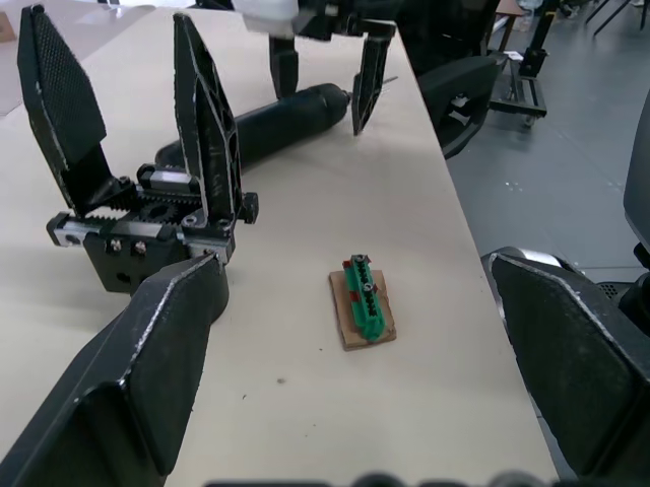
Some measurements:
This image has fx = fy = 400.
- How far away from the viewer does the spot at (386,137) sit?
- 357 millimetres.
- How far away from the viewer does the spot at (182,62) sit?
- 127 millimetres.
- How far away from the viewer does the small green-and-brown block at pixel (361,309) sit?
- 199 millimetres.
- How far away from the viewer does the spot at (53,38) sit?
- 131 millimetres.
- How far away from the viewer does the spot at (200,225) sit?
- 161 millimetres.
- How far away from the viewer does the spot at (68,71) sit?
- 139 millimetres.
